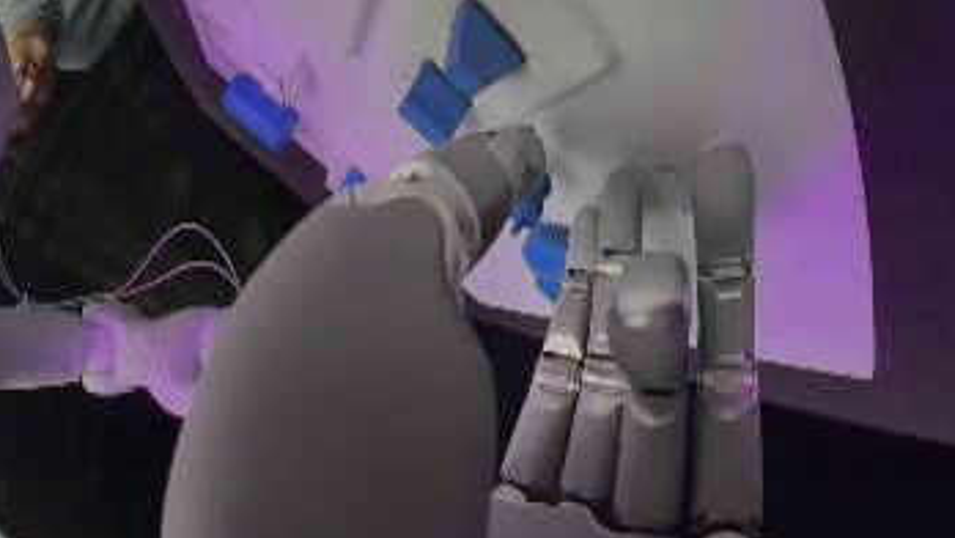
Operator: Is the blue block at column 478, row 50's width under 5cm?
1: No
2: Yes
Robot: 2: Yes
